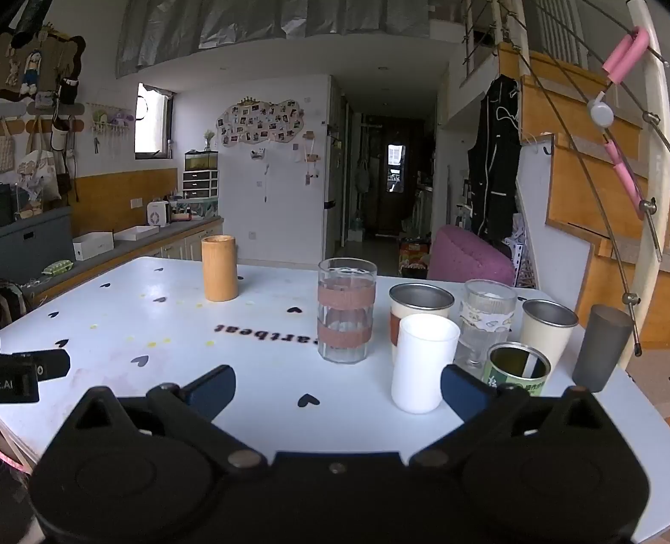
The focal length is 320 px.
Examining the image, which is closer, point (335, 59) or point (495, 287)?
point (495, 287)

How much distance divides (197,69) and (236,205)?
1.445 metres

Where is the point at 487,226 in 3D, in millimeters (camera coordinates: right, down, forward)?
(591, -185, 1130)

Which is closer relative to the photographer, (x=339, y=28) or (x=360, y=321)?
(x=360, y=321)

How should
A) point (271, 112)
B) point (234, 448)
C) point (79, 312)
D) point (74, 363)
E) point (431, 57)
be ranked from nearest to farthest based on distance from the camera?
1. point (234, 448)
2. point (74, 363)
3. point (79, 312)
4. point (431, 57)
5. point (271, 112)

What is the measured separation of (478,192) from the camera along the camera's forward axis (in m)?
1.216

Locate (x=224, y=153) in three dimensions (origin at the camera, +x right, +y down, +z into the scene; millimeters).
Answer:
(-1126, -1215, 2958)

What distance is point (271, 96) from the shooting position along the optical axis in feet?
8.971

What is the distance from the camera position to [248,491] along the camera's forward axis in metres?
0.044

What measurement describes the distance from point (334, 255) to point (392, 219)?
4.607 ft

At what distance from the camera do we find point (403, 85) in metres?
2.737

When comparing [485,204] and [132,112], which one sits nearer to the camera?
[485,204]

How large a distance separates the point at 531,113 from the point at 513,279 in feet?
1.863

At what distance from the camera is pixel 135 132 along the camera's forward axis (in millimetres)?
2309

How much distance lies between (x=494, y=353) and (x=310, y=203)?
110.83 inches

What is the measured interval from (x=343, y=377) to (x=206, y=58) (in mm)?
2620

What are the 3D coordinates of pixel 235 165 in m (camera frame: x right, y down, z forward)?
(-1.005, -1.078, 2.980)

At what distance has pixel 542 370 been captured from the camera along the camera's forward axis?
274 mm

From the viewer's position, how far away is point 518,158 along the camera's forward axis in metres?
0.904

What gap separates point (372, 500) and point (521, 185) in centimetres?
109.4

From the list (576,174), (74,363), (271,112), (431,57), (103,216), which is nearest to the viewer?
(74,363)

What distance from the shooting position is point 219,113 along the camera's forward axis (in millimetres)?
2839

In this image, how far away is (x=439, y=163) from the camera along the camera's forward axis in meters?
2.692
